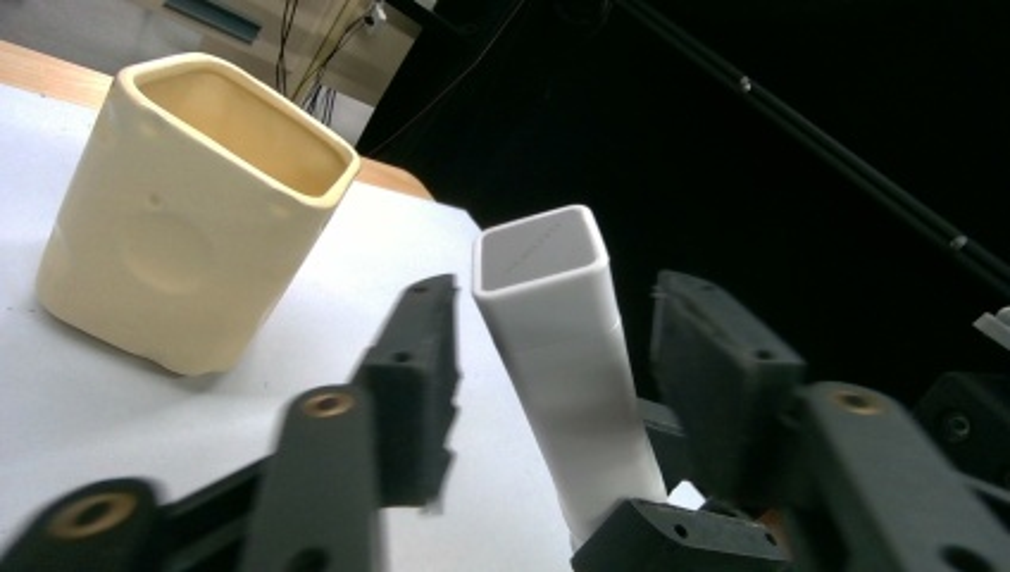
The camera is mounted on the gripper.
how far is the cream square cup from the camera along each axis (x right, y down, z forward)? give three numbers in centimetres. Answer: (-10.1, -3.7, 17.8)
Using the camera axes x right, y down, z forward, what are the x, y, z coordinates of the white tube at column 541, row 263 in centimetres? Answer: (0.5, -0.3, 7.7)
